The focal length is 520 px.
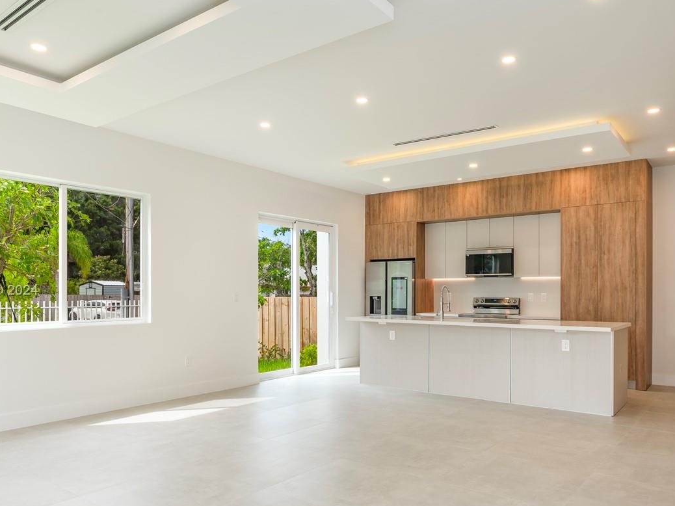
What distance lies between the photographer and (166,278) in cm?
623

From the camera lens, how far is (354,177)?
26.0 feet

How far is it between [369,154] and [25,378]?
4.63 m

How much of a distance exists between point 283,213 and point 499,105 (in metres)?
3.76

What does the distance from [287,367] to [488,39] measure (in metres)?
5.64

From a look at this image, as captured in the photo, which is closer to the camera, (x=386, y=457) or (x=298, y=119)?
(x=386, y=457)

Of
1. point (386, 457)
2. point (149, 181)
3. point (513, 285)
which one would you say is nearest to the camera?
point (386, 457)

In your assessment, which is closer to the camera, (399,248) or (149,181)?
(149,181)

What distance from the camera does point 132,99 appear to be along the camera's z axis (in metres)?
4.59

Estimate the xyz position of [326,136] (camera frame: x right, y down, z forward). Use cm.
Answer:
(-13, -132, 611)

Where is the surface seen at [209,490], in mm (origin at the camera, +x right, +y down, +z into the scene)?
(-810, 1507, 3224)

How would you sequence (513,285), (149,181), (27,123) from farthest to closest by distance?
(513,285) → (149,181) → (27,123)

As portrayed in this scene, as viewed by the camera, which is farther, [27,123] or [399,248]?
[399,248]

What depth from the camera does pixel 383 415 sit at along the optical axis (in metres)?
5.19

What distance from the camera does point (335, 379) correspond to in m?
7.52

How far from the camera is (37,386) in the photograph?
16.6ft

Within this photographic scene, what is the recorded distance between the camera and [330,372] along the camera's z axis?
8.20 meters

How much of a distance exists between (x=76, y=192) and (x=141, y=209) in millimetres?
714

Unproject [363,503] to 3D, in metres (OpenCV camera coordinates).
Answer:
(0.15, 1.49, 2.98)

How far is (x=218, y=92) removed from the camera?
15.8 feet

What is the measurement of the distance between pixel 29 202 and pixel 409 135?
4.08 meters

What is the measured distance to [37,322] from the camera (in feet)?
17.1

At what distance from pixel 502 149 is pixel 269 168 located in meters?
3.27
